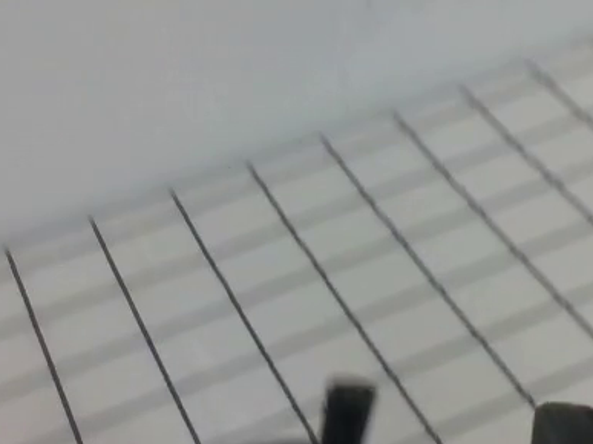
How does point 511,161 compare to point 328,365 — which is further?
point 511,161

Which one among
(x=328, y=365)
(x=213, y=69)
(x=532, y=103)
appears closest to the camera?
(x=328, y=365)

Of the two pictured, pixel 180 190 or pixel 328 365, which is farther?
pixel 180 190

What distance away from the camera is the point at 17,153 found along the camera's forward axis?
19.09 inches

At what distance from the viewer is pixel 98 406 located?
0.44m

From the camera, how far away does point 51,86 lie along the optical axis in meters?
0.46

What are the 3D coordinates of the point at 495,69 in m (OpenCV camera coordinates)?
(0.125, -0.096, 0.595)

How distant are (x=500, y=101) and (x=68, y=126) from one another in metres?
0.26

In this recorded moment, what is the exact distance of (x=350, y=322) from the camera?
18.31 inches

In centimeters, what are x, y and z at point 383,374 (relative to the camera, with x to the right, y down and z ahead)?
(4.2, 7.3, 44.1)

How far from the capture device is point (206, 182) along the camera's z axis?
21.59 inches

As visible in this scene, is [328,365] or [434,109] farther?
[434,109]

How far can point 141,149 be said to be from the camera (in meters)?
0.52

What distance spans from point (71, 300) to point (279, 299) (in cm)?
11.1

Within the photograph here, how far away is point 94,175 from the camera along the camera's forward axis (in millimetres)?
519

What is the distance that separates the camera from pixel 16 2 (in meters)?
0.42

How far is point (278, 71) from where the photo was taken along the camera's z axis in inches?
20.46

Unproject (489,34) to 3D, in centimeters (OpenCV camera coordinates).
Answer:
(11.6, -11.3, 57.1)

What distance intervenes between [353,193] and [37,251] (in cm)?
18.1

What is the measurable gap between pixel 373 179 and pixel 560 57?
0.519 ft

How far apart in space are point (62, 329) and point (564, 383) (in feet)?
0.82

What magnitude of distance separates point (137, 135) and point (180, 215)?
52 mm

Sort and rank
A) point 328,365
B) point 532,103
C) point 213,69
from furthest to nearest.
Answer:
1. point 532,103
2. point 213,69
3. point 328,365
